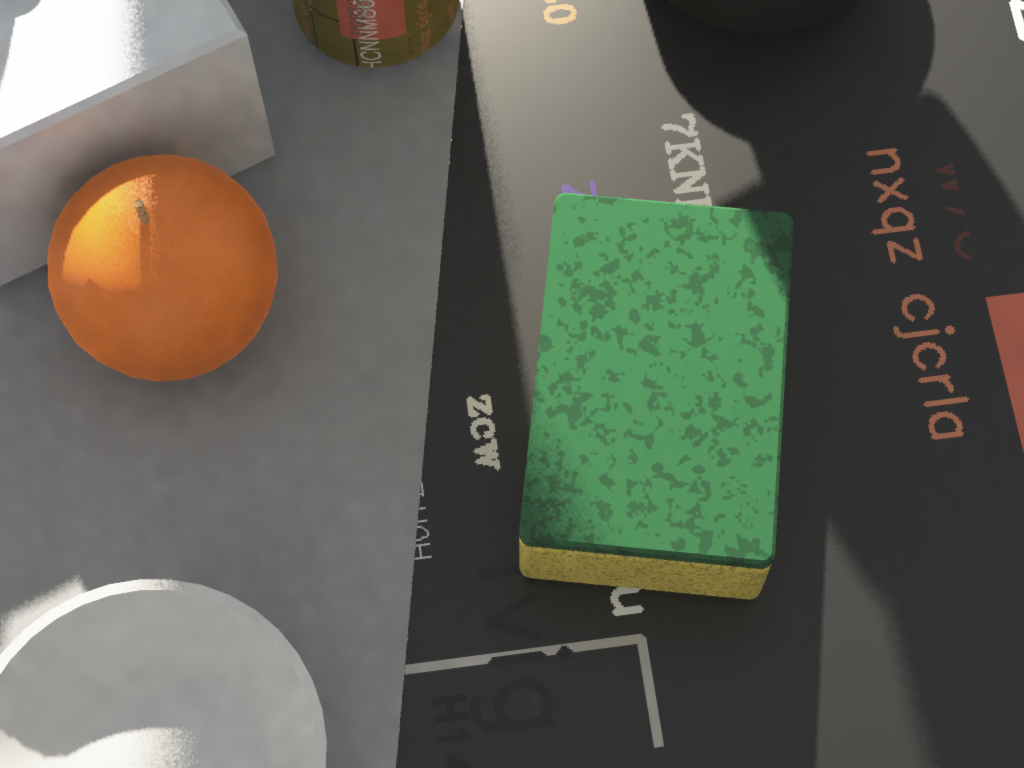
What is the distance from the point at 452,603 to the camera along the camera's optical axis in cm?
56.2

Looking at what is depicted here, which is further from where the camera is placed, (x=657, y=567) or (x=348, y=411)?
(x=348, y=411)

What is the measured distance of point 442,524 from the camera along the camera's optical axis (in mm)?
571

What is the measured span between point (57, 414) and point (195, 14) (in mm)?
125

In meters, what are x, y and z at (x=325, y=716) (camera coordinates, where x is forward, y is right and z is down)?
(0.550, -0.051, 0.092)

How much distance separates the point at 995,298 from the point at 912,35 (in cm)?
9.3

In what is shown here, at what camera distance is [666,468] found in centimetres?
53.9

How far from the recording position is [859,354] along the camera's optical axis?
591 millimetres

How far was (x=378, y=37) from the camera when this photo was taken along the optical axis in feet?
1.99

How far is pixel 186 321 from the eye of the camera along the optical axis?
0.54 meters

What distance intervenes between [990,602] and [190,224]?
0.25 meters

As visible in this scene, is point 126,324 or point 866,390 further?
point 866,390

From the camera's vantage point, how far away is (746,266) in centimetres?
56.2

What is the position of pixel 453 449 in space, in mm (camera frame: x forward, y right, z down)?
(580, -17, 19)

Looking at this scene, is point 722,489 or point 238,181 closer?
point 722,489

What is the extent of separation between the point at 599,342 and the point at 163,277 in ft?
0.40

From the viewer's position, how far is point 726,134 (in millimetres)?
619

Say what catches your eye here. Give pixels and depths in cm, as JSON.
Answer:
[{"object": "sponge", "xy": [658, 397], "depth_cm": 54.7}]
